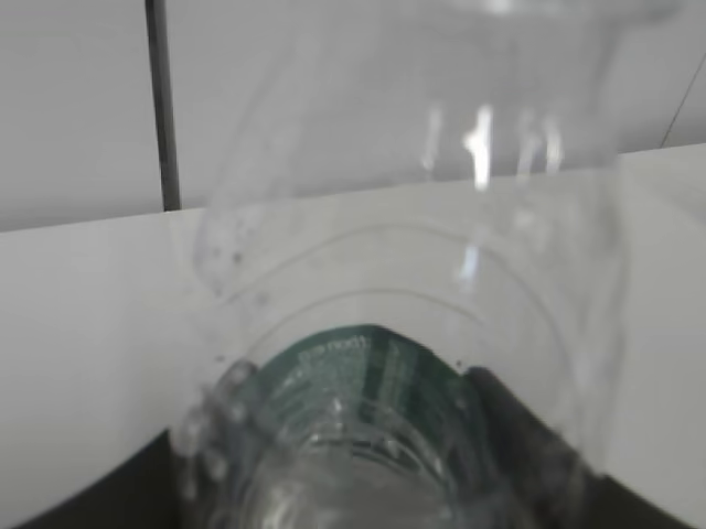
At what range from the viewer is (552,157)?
0.392 m

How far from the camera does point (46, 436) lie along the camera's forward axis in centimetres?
17.4

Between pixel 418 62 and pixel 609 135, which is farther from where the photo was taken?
pixel 609 135

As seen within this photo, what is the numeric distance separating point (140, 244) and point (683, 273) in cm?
28.3

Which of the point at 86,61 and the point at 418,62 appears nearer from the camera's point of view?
the point at 86,61

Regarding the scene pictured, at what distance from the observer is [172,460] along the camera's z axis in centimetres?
7.9

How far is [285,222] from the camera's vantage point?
11.32 inches

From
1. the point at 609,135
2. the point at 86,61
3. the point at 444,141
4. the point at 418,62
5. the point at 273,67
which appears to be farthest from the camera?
the point at 609,135

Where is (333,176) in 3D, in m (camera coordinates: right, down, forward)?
(-0.011, -0.041, 0.320)

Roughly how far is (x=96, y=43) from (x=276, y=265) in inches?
4.80

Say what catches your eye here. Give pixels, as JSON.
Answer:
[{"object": "dark green label band", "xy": [360, 375]}]

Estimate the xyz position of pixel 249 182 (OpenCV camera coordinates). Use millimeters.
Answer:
(-57, -36, 300)

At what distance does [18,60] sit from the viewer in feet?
0.736

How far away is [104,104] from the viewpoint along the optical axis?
247 millimetres

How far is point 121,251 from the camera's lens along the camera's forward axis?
250mm

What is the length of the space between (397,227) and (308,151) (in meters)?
0.066

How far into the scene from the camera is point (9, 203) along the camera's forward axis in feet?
0.847

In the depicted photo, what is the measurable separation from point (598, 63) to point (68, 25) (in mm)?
327
